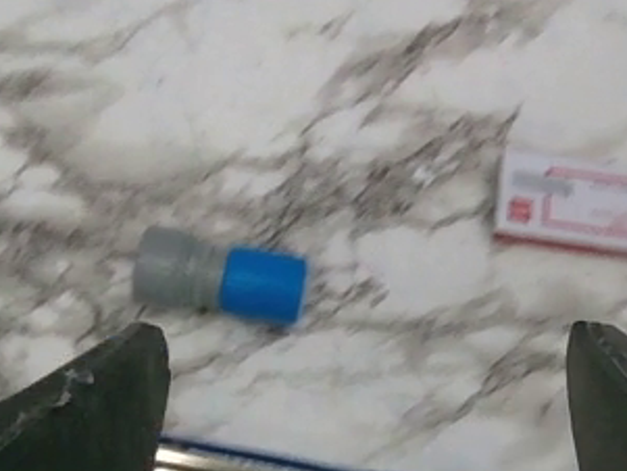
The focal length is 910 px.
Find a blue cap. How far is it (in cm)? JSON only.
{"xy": [261, 292], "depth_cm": 34.7}
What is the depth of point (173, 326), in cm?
36.4
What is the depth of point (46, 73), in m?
0.401
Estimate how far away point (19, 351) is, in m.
0.355
